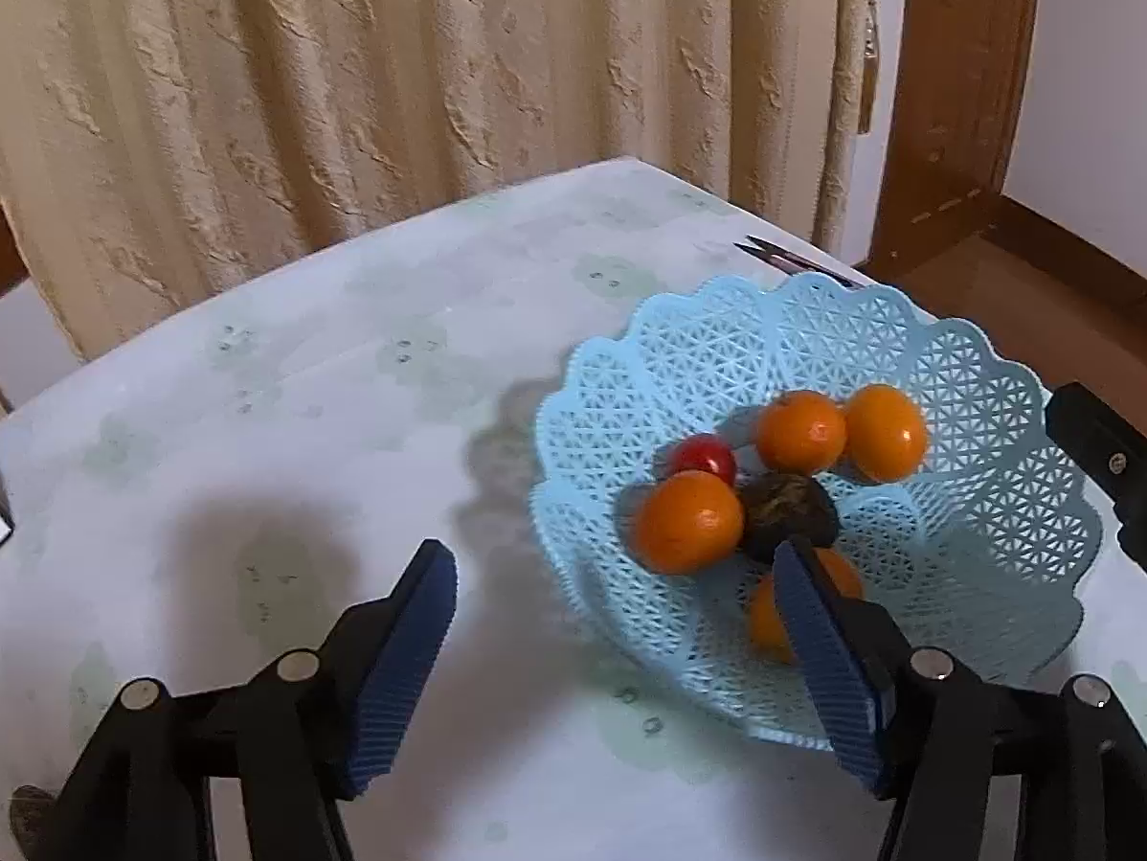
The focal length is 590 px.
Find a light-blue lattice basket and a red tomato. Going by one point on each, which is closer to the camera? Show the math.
Light-blue lattice basket: at (974, 551), depth ~ 20.2 cm
Red tomato: at (703, 451), depth ~ 23.2 cm
Compare the depths: 20.2 < 23.2
Answer: light-blue lattice basket
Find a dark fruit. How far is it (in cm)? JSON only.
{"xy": [782, 504], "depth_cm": 20.7}
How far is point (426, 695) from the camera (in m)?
0.187
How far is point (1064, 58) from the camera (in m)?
1.389
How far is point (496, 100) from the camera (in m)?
0.672
